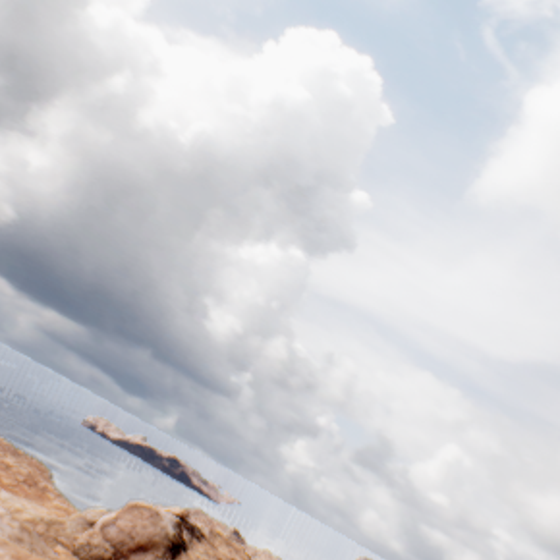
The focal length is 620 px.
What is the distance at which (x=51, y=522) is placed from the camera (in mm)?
48597

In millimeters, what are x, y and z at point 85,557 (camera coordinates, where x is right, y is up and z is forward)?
(-13100, -17947, 46286)

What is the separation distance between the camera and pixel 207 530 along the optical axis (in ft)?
214

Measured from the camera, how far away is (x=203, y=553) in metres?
52.8

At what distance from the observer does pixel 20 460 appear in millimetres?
58830

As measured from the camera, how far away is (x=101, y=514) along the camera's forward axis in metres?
50.5

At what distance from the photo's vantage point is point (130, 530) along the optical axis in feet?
157

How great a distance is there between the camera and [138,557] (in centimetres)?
4619

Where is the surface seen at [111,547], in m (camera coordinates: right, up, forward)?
(-11.56, -17.55, 46.79)

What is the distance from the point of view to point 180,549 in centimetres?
4720

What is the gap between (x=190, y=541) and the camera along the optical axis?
5278cm
